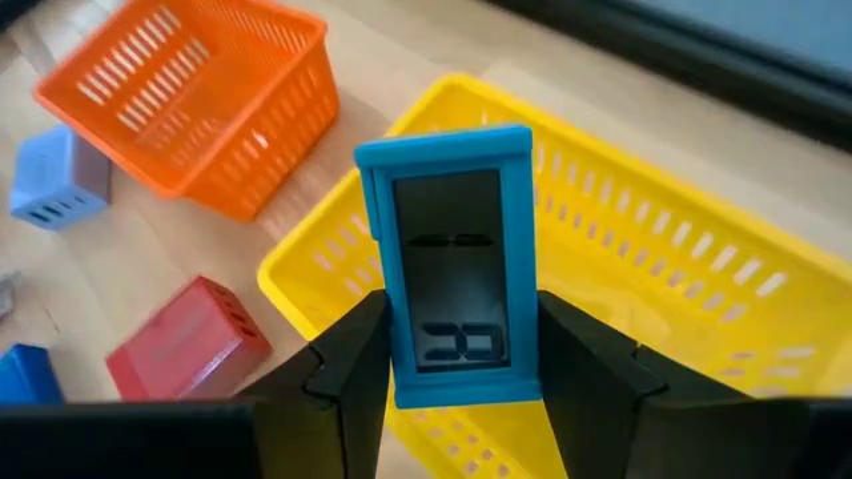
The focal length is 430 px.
How wide is the blue clock block at pixel (447, 180) from the gripper's point of view, in centimetres? No need to be exact.
3
Before I go further, how long is the blue clock block at pixel (447, 180), in centimetres? No need to be exact.
6
I want to know how far the blue clock block at pixel (447, 180) is from the camera. Give it in centimetres. No need to be exact.
9
